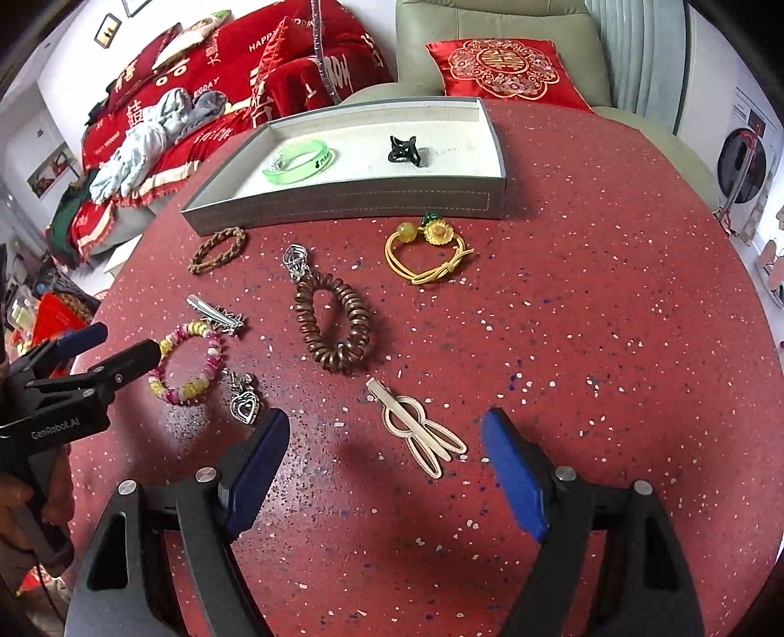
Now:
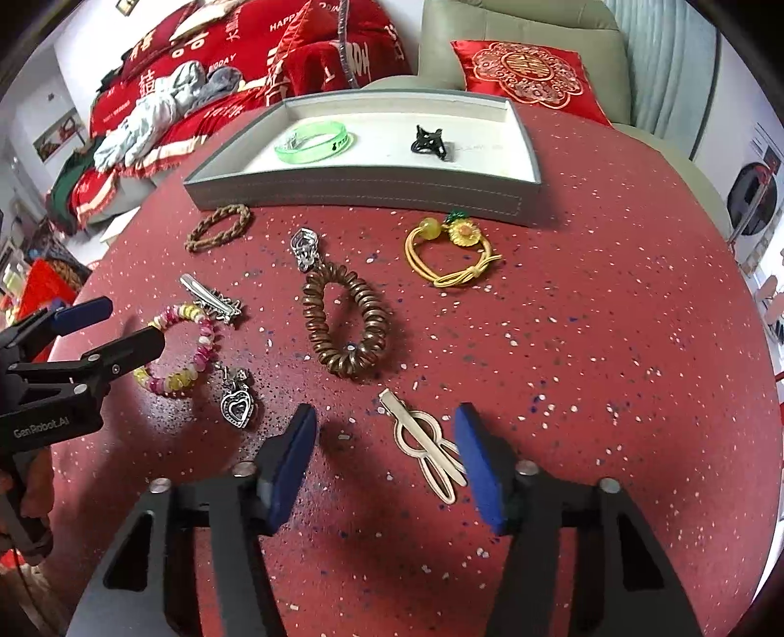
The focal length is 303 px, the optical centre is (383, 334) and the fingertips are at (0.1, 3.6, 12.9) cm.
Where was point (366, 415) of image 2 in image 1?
[357, 404]
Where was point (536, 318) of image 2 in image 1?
[510, 303]
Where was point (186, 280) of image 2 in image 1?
[192, 300]
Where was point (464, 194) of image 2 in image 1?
[436, 197]
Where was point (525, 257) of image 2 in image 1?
[498, 248]
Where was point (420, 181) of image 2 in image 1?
[395, 189]
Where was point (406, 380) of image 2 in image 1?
[391, 370]
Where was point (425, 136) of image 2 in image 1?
[400, 145]
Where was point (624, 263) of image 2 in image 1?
[599, 243]
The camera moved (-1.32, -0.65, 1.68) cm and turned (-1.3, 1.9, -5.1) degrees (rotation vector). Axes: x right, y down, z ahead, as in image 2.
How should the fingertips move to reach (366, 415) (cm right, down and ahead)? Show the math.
Same point in image 1: (357, 404)
Lens distortion: small
Without the rotation = (357, 404) rotated by (1.3, -1.9, 5.1) degrees = (341, 394)
Shift in x = 341 − 366 = -25 px
Pixels from centre = 341 − 383 = -42 px
Depth = (focal length × move right − pixels from centre × move ahead) ÷ shift = (303 × (-1.32) − (-42) × 1.68) ÷ (-25) = (-399.96 − (-70.56)) ÷ (-25) = -329.4 ÷ (-25) = 13.2 cm
Right of the camera = (x − centre x) × depth ÷ focal length = (366 − 383) × 13.2 ÷ 303 = -0.7 cm
Down from the camera = (y − centre y) × depth ÷ focal length = (415 − 334) × 13.2 ÷ 303 = 3.5 cm
Offset = (right, down, depth) − fingertips = (-0.7, 3.5, 13.2) − (0.1, 3.6, 12.9) = (-0.8, -0.1, 0.3) cm
Between the fingers? yes
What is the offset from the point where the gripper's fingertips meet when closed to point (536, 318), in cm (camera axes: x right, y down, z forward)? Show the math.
Same point in image 1: (510, 303)
Lens distortion: too large to triangulate
Estimated depth ≈ 14.8 cm
Right of the camera ≈ 8.3 cm
Down from the camera ≈ -0.9 cm
Offset = (right, down, depth) − fingertips = (8.3, -0.9, 14.8) − (0.1, 3.6, 12.9) = (8.2, -4.5, 1.9) cm
Between the fingers? no
